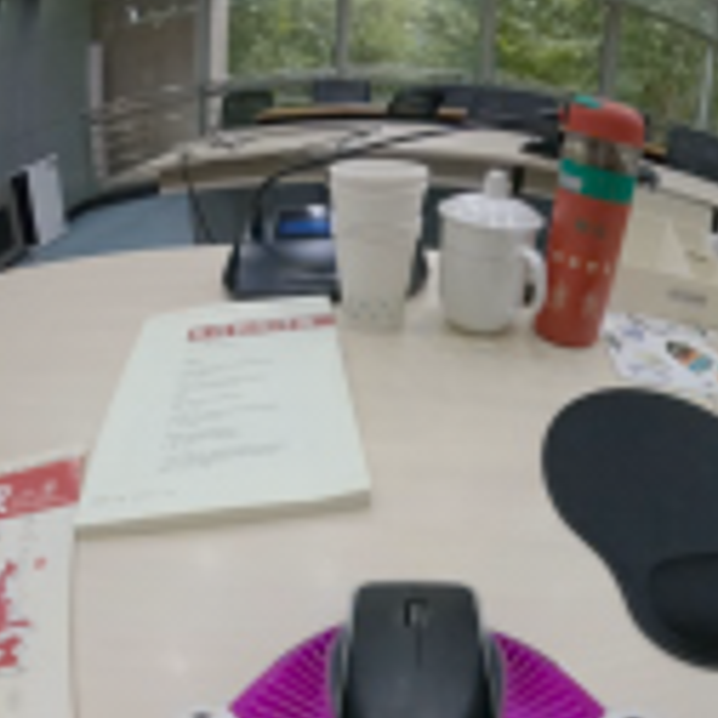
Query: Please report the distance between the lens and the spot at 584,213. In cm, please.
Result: roughly 36.2 centimeters
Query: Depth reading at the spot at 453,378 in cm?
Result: roughly 38.1 centimeters
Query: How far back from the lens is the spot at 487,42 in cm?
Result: roughly 416.5 centimeters
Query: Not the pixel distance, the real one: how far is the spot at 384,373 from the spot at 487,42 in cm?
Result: roughly 514.2 centimeters
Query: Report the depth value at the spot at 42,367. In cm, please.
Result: roughly 41.9 centimeters
